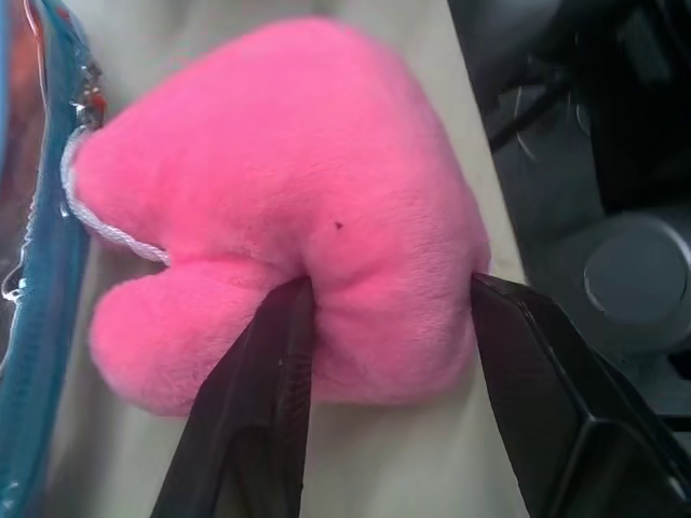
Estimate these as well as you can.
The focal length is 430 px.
How far is the zipper seen at [49, 271] from pixel [185, 202]?
A: 36mm
B: 16mm
A
Need depth of pixel [489, 322] from the camera.
A: 84mm
B: 55mm
C: 36mm
A
How far into the scene is pixel [437, 260], counting from the camera?
A: 285mm
B: 83mm
C: 154mm
D: 45mm
B
How far do you reckon pixel [437, 260] is from pixel [489, 322]?
A: 55mm
B: 16mm
C: 30mm
B
please estimate depth for the zipper seen at [49, 271]
A: 214mm
B: 97mm
B
Pixel [185, 202] closer than pixel [637, 300]?
A: Yes
B: No
A
What is the depth value of pixel [194, 127]?
A: 94mm
B: 139mm
C: 207mm
D: 307mm
A
